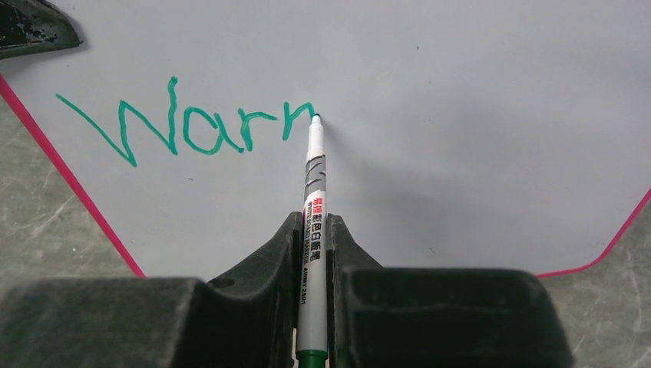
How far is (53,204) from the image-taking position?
0.362 metres

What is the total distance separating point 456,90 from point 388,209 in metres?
0.098

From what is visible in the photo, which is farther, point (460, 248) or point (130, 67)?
point (460, 248)

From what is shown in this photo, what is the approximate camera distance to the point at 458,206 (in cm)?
25.5

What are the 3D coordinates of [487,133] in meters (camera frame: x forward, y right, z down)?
(0.214, 0.100, -0.031)

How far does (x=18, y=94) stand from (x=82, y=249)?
0.802ft

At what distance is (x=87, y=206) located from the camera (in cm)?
21.5

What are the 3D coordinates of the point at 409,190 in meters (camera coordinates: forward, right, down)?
(0.238, 0.055, 0.006)

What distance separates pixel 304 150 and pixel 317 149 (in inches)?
1.74

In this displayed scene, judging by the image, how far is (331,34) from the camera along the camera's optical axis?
16.4 centimetres

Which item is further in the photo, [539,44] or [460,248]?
[460,248]

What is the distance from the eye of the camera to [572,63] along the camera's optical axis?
187 mm

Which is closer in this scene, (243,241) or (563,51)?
(563,51)

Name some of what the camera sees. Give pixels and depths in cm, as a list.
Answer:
- marker (313, 230): 12.9 cm

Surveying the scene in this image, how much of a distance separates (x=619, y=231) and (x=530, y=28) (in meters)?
0.243

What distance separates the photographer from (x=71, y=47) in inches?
5.96

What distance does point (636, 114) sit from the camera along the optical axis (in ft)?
0.709

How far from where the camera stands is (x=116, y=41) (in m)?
0.156
